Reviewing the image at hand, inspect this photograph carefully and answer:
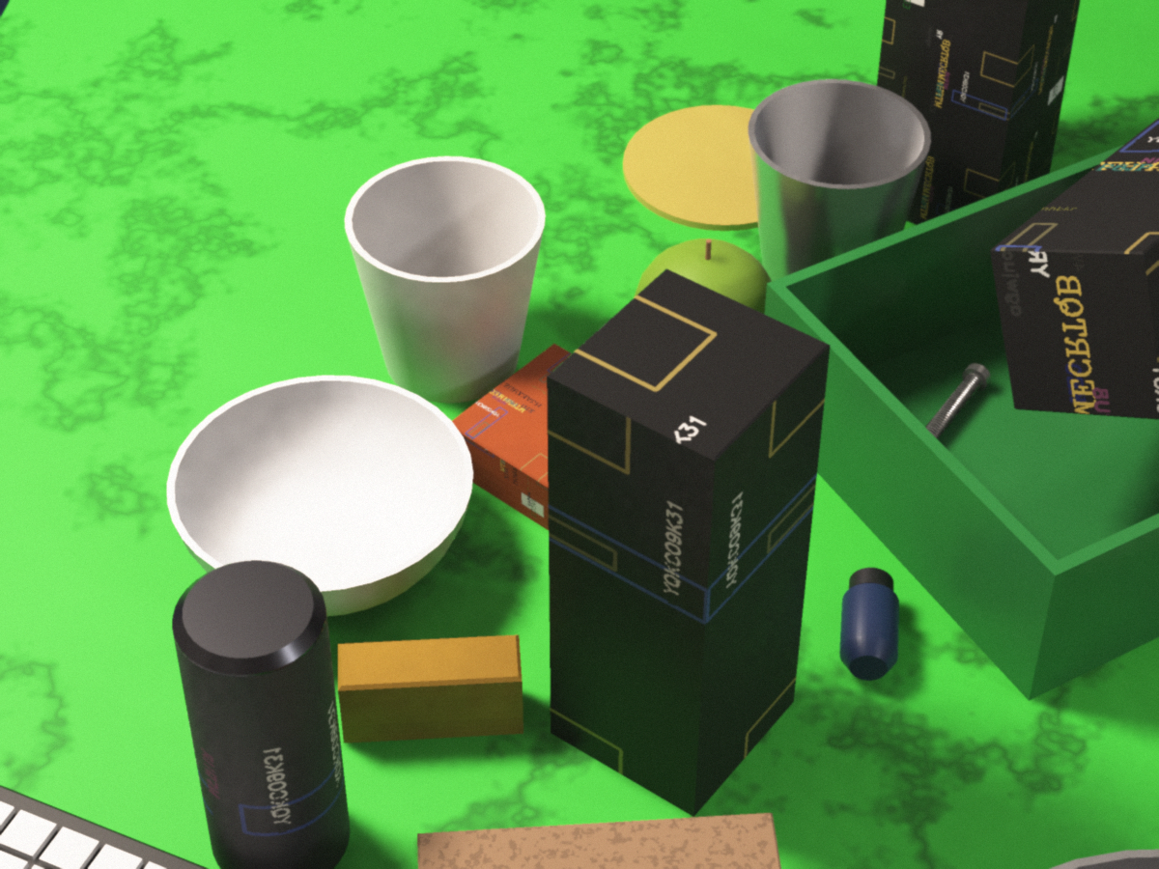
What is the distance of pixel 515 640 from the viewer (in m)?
0.93

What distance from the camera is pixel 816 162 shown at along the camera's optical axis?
1129 millimetres

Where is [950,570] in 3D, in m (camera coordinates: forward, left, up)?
(0.967, -0.154, -0.056)

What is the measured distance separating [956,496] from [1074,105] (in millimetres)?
378

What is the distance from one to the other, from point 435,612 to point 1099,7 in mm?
574

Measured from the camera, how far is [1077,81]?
1.26 metres

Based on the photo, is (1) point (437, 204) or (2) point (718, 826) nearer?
(2) point (718, 826)

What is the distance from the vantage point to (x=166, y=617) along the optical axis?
980mm

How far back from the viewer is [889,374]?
3.560 feet

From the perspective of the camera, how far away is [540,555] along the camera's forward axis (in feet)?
3.30

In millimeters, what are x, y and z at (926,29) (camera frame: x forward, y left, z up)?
(1092, -162, 189)

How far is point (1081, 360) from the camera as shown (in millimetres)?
949

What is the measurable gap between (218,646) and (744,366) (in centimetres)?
20.3

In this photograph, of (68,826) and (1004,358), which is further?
(1004,358)

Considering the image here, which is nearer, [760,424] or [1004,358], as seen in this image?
[760,424]

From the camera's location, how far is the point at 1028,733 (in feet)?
3.07

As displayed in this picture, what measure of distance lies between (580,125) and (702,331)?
1.423ft
